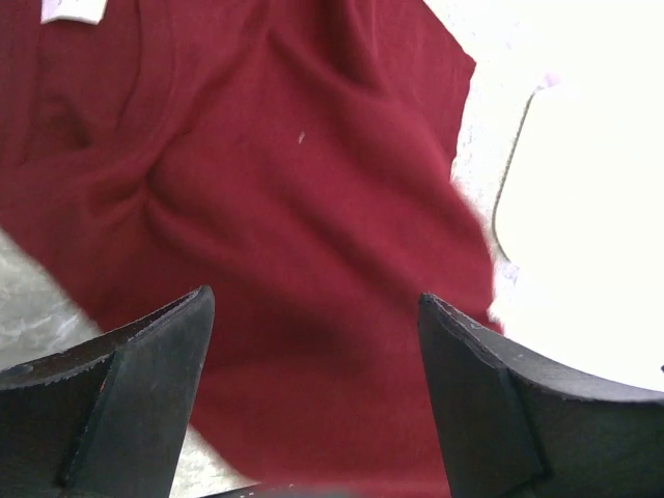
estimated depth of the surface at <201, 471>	12.5 inches.
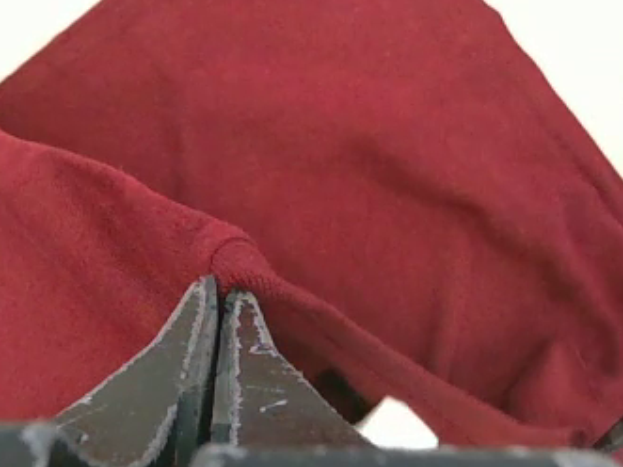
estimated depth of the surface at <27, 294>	10.9 inches.
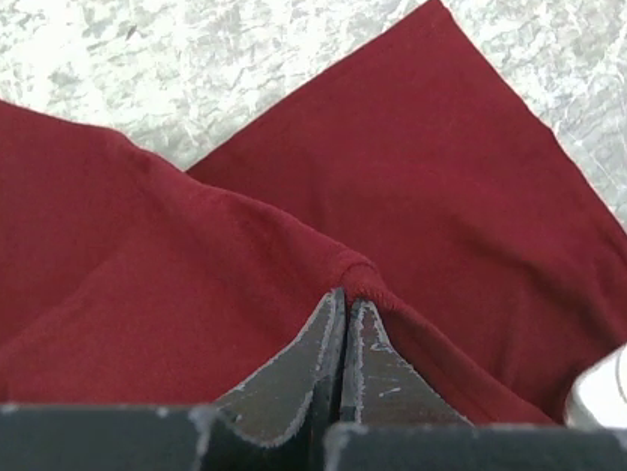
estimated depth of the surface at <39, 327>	11.9 inches.
